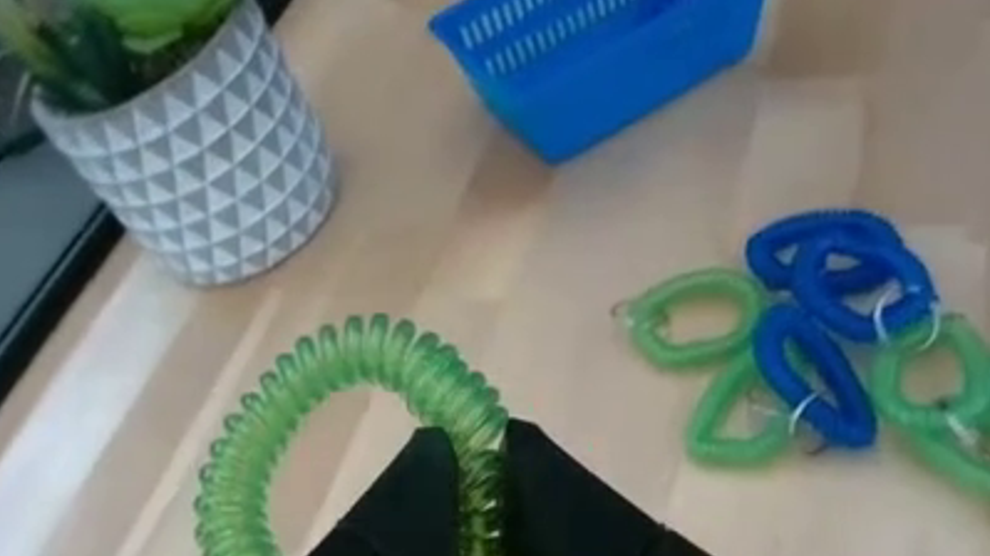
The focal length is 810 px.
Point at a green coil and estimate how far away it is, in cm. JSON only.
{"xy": [378, 351], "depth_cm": 11.7}
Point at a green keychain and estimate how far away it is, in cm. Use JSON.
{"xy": [725, 284], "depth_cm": 34.2}
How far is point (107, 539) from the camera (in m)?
0.387
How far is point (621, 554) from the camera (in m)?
0.070
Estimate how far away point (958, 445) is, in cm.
26.2
